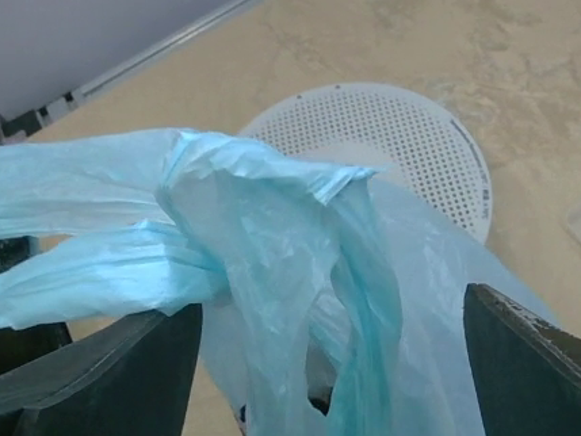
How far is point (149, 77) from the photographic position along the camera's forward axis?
58.9 centimetres

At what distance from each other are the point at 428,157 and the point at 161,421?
0.309 m

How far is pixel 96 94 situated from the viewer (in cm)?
62.2

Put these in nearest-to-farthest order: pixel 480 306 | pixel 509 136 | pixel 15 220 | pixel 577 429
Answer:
pixel 577 429 → pixel 480 306 → pixel 15 220 → pixel 509 136

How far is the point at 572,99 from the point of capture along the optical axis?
45.7 cm

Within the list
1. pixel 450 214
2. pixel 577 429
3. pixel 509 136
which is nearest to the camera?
pixel 577 429

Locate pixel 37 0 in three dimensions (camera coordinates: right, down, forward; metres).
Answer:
(-0.238, -0.206, 0.567)

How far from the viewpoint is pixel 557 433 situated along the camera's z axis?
0.084 meters

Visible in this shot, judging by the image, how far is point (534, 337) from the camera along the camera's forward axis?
0.100 metres

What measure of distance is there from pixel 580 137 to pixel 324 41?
249 mm

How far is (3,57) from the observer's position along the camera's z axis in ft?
1.957

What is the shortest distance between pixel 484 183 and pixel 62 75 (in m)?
0.470

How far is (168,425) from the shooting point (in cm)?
12.0

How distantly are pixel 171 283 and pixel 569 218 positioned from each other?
0.360 metres

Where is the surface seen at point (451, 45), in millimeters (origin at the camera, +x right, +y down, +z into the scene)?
(145, -156, 514)

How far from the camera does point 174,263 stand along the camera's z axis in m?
0.139

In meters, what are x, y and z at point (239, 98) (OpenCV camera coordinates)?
(-0.047, -0.111, 0.547)

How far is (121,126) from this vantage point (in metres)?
0.566

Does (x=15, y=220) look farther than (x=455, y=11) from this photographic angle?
No

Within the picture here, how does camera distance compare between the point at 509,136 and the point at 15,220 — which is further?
the point at 509,136

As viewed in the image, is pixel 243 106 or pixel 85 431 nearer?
pixel 85 431

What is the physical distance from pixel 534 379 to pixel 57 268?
4.18 inches

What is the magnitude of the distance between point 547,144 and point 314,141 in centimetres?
18.6
